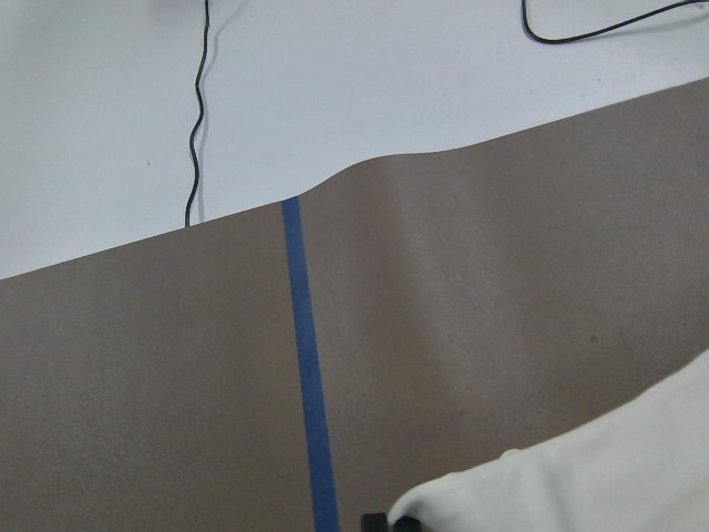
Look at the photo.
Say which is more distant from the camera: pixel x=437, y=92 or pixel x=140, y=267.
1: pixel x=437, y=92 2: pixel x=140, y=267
1
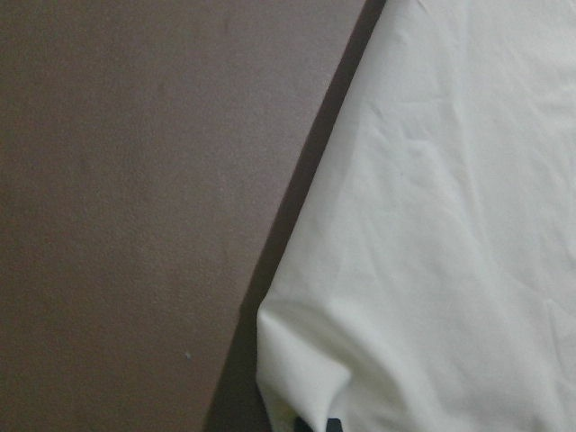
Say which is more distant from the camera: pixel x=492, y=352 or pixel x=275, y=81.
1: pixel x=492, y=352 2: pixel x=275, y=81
1
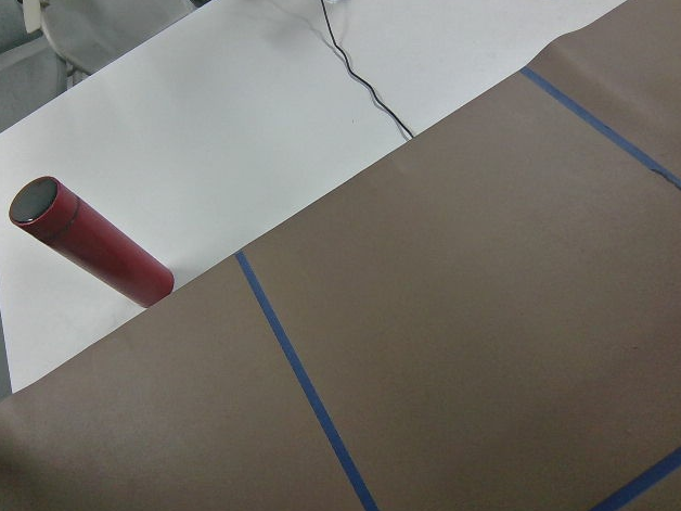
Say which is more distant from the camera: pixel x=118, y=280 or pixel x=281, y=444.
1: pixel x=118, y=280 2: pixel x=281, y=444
1
